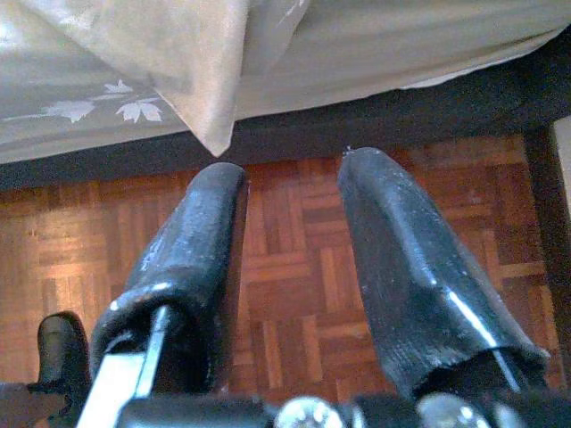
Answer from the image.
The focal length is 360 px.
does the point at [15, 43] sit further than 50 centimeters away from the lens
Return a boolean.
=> false
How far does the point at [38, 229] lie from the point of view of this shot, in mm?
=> 678
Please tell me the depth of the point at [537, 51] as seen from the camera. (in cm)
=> 44.6
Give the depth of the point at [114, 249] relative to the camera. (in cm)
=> 68.1
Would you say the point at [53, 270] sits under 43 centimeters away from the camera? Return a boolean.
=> false
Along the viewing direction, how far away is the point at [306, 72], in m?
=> 0.364
